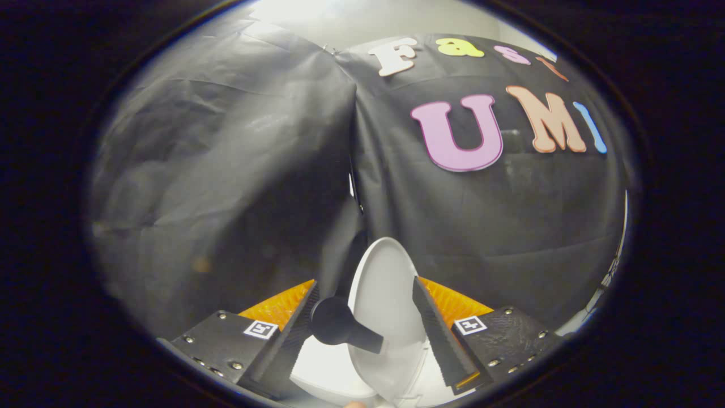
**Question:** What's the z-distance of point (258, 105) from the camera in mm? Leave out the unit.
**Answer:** 315

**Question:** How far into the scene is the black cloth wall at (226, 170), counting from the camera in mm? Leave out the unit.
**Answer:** 245

